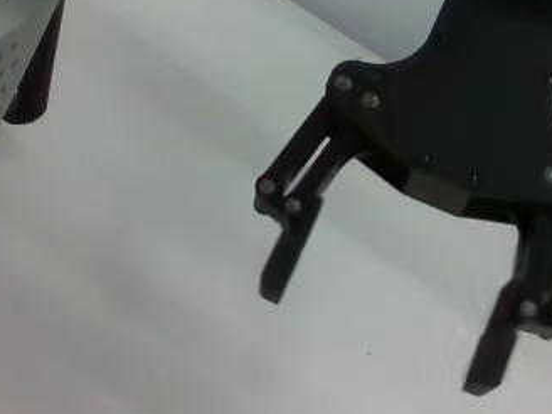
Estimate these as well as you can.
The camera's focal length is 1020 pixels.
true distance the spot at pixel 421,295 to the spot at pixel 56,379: 25.1cm.
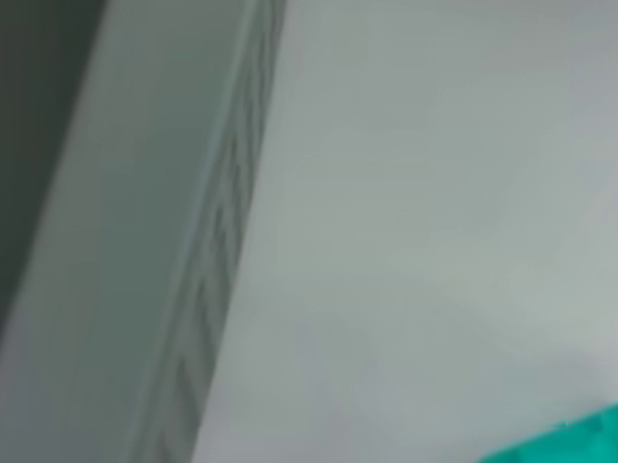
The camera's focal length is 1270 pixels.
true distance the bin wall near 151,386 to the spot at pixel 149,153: 1.5cm.
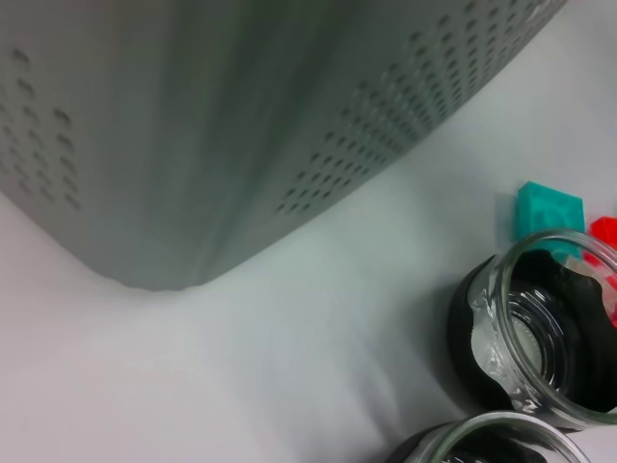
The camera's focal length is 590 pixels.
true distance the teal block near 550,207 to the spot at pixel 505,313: 9.2cm.
